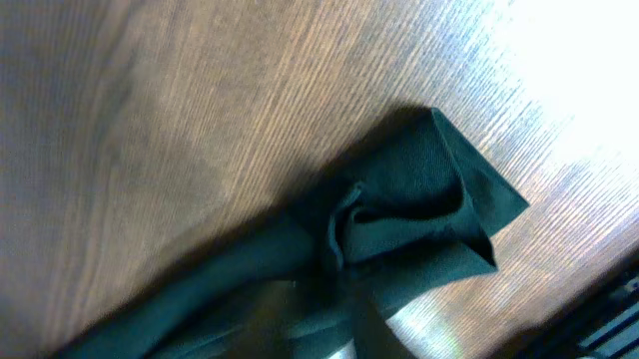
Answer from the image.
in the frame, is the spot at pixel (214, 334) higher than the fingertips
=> No.
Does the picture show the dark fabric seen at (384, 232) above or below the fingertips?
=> Above.
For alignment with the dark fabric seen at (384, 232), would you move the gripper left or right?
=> Right.
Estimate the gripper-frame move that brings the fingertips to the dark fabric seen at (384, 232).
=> Right by 3.8 cm, down by 3.1 cm, forward by 8.0 cm.
